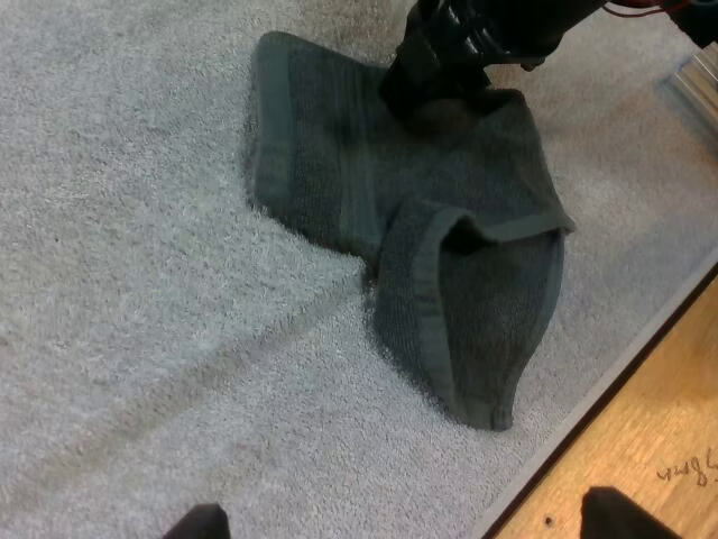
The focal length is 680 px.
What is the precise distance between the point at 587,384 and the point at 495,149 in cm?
14.9

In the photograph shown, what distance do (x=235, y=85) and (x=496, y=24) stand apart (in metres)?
0.14

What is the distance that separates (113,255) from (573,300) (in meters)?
0.25

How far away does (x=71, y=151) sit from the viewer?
0.33m

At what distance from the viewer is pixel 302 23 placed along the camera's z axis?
0.41 meters

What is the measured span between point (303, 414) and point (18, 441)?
0.387 feet

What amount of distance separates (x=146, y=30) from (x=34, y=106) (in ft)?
0.25

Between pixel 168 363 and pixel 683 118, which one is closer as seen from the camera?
pixel 168 363

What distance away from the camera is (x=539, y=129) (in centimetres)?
44.7

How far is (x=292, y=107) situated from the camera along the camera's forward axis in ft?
1.25

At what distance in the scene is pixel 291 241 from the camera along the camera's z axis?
353 mm

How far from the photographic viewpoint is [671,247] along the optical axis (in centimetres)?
44.7

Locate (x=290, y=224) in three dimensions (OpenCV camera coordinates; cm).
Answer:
(-4.3, -3.0, 35.5)

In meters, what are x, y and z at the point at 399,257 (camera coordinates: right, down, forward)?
(0.015, -0.012, 0.356)

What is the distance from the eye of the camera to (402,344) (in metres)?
0.35

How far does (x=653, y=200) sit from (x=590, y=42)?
0.13 metres

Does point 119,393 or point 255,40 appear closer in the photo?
point 119,393

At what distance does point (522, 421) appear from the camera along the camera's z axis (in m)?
0.36

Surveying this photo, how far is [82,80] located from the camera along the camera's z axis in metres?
0.35

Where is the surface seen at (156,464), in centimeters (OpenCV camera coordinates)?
(-9.1, 7.7, 29.0)

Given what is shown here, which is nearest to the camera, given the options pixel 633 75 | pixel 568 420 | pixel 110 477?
pixel 110 477

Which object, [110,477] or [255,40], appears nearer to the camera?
[110,477]

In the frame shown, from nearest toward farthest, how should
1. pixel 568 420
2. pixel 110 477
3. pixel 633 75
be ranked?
pixel 110 477
pixel 568 420
pixel 633 75
